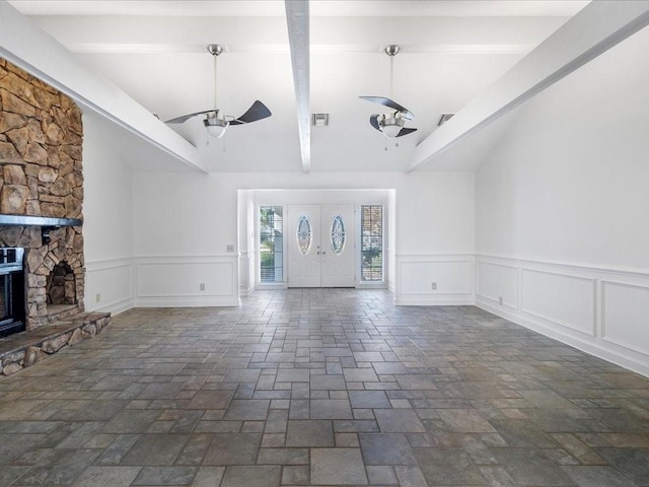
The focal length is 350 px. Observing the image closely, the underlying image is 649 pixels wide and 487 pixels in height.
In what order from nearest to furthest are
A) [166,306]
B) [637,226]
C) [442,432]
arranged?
1. [442,432]
2. [637,226]
3. [166,306]

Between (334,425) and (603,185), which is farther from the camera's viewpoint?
(603,185)

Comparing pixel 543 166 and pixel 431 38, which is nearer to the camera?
pixel 431 38

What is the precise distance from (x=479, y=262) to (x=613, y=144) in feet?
9.85

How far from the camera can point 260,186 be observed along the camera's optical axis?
20.4ft

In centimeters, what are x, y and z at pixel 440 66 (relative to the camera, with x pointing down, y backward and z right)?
(-215, -423, 141)

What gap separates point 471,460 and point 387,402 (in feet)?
2.49

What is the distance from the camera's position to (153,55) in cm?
404

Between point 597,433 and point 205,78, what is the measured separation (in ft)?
16.7

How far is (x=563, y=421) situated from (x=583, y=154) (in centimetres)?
278

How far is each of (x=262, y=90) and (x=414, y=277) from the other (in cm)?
396

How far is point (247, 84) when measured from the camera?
448cm

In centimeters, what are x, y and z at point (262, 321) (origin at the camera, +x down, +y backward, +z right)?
(115, -515, -92)

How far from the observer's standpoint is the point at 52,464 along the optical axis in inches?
75.7

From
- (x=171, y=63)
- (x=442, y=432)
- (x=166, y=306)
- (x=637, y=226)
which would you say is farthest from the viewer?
(x=166, y=306)

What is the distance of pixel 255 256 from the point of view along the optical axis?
846 centimetres

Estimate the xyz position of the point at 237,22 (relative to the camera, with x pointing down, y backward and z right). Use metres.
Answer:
(-2.02, -3.18, -0.79)

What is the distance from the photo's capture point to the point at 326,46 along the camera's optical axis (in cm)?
328

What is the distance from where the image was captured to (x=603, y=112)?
341 cm

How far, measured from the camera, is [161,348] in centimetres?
389

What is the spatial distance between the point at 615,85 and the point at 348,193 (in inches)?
216

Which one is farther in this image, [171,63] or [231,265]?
[231,265]

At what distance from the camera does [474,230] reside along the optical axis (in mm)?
6215
